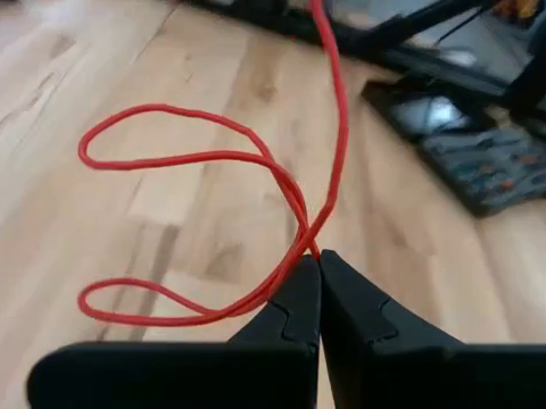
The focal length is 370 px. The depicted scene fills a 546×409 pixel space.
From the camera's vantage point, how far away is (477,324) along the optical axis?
0.236 meters

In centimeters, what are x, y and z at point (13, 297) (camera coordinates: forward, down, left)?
(17.3, 4.3, 12.2)

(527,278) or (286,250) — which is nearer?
(286,250)

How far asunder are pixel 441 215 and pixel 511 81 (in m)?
0.336

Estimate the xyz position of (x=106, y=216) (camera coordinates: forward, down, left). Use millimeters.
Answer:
(216, 7, 97)

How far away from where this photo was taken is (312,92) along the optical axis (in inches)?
15.01

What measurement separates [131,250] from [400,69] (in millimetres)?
408

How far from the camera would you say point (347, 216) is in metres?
0.272

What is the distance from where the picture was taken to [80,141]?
0.818ft

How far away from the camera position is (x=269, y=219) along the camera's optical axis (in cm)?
24.9

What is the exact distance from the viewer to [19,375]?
0.501ft

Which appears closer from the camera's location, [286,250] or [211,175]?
[286,250]

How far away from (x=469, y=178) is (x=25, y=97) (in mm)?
358

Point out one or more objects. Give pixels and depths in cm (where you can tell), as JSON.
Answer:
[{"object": "wooden table", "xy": [38, 125], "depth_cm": 24.9}, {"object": "thin red cord", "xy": [197, 155]}]

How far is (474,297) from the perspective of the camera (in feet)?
0.827

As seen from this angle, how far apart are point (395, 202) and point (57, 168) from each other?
0.244 m

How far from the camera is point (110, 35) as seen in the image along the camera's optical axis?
34.9 cm

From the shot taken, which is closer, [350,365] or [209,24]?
[350,365]
